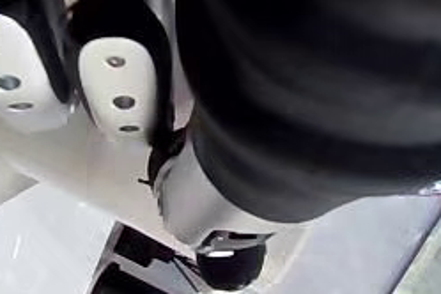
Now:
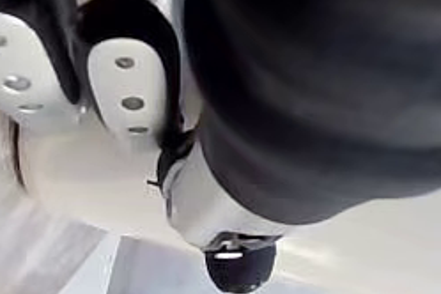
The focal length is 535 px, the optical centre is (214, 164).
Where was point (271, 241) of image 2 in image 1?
on the gripper
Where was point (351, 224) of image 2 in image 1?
hidden
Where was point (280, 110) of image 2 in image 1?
on the gripper
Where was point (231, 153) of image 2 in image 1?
on the gripper
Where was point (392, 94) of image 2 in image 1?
on the gripper
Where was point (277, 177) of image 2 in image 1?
on the gripper
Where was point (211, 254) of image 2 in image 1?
on the gripper
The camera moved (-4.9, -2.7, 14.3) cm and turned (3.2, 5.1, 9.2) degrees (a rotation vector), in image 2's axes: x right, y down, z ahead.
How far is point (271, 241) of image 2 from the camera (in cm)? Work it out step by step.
Match in image 1: it moves with the camera, so can't triangulate
Depth ≈ 12.2 cm
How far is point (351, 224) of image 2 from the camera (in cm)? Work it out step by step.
Match in image 1: hidden, so can't triangulate
Depth ≈ 15.6 cm
